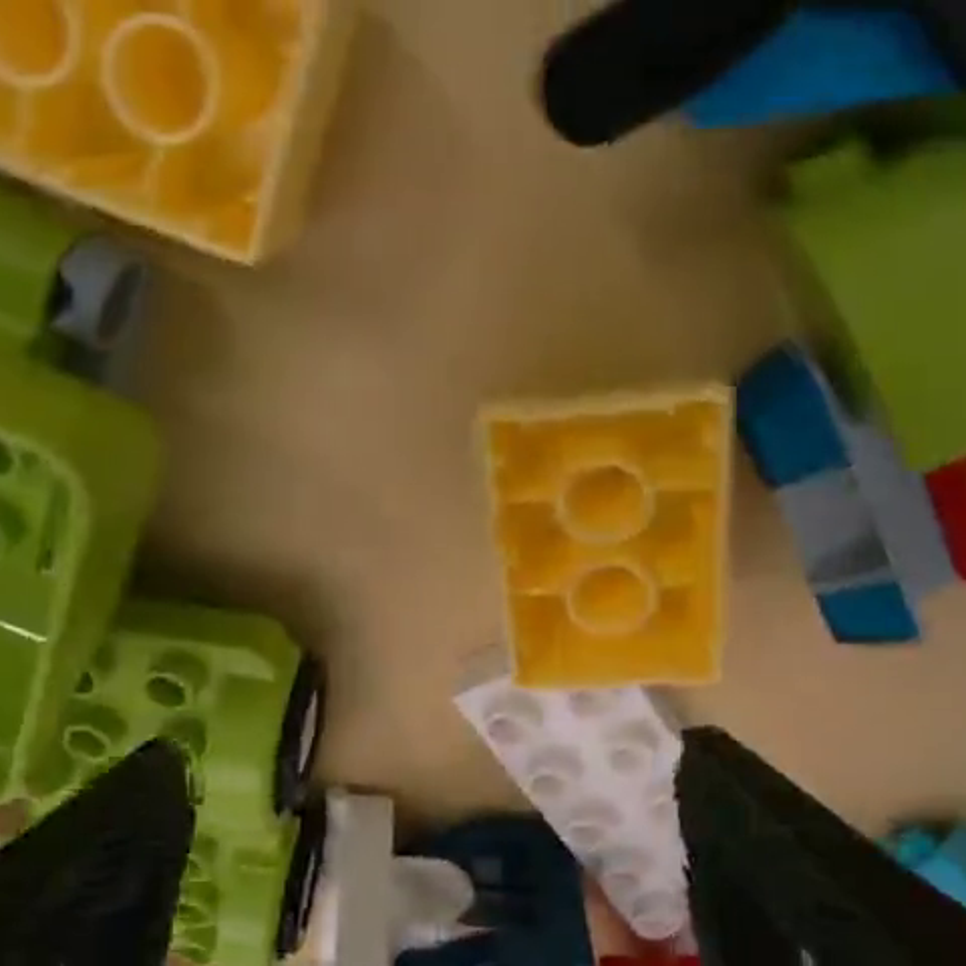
Please estimate how far the white studded plate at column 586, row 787 lies ahead of the gripper tips along its pointing axis. (Unit: cm) Format: JSON Answer: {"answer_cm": 4.5}
Shift needed to aim at the larger yellow block at column 264, row 170, excluding any forward motion, in cm? Format: JSON Positive means right and up. Answer: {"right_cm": -2.1, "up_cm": 6.6}
How big is the gap between the gripper tips and the small yellow block at column 606, row 540, in cm? Format: JSON Answer: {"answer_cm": 4.3}
